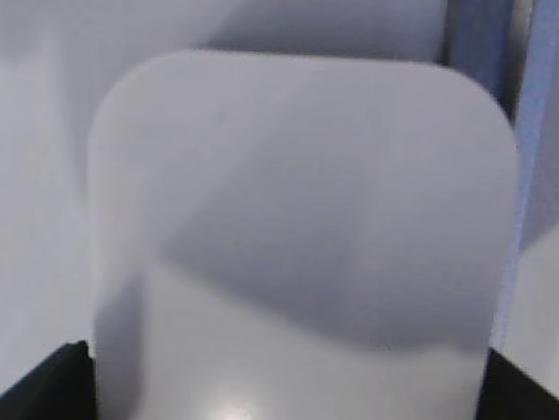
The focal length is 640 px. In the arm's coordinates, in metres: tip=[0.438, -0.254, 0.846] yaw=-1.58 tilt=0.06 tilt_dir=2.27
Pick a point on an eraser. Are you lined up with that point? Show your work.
Eraser: pixel (298, 322)
Going straight down, the gripper lands at: (267, 381)
Offset right in the image ≈ 0.005 m
Offset up in the image ≈ 0.023 m
Image right, in the arm's axes = (cos(yaw), sin(yaw)) = (cos(-1.58), sin(-1.58)) = (-0.009, -1.000)
Image up, in the arm's axes = (-sin(yaw), cos(yaw)) = (1.000, -0.009)
Move = offset right × image right + offset up × image up = 0.005 × (-0.009, -1.000) + 0.023 × (1.000, -0.009) = (0.023, -0.005) m
New position = tip + move = (0.438, -0.254) + (0.023, -0.005) = (0.461, -0.259) m
Distance to move = √(0.023² + (-0.005)²) = 0.024 m
Lined up (within 0.02 m)? 0.024 ≥ 0.02, so no
